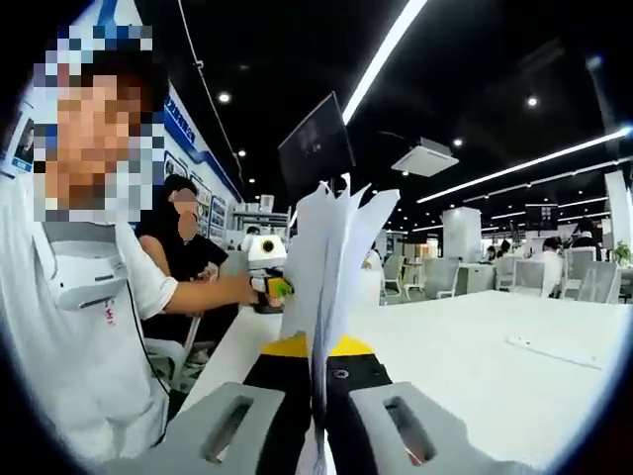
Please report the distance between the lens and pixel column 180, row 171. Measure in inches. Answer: 80.8 in
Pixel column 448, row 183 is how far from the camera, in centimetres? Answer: 435.7 cm
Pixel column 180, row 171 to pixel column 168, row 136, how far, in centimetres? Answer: 53.3 cm
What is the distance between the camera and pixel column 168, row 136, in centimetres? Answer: 160.5 cm
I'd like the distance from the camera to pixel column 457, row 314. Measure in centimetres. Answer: 53.0 cm
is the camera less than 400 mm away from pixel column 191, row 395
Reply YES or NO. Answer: YES
